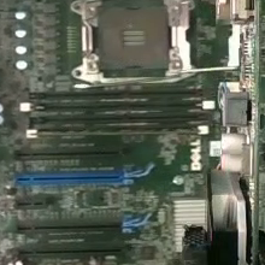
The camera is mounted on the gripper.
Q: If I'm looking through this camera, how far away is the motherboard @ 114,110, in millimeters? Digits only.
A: 406
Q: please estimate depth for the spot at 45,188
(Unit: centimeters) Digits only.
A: 42.0
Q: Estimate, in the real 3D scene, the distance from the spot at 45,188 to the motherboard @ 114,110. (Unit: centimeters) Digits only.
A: 8.9
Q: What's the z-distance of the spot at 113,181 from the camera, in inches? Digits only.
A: 16.1
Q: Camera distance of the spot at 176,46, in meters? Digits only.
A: 0.391
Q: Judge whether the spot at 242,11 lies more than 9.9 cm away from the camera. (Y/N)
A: Y.
